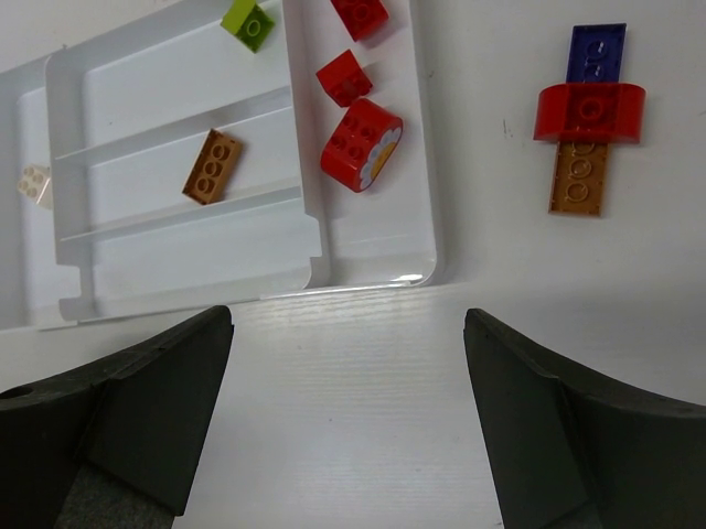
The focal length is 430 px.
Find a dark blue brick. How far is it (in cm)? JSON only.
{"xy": [597, 44], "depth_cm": 28.4}
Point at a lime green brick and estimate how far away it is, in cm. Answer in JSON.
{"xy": [246, 21], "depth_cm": 35.5}
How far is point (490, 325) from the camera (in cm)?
12.1
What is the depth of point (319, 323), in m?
0.352
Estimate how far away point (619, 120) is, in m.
0.261
